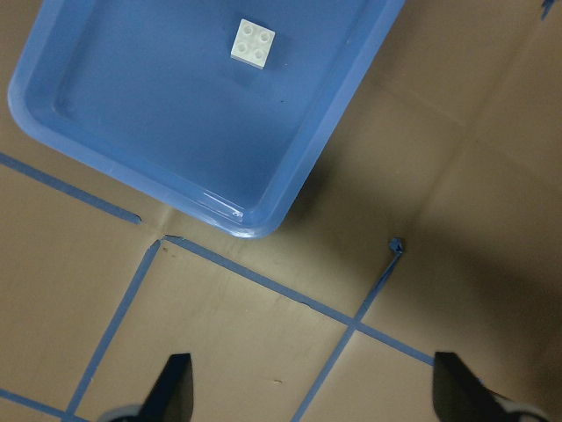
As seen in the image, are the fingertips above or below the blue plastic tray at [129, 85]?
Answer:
Below
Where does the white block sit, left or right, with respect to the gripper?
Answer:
Left
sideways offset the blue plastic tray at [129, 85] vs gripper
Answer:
Left by 0.160 m
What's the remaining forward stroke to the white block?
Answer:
Approximately 0.236 m
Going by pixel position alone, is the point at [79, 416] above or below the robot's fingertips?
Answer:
Below
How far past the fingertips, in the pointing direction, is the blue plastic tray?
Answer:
Approximately 0.244 m
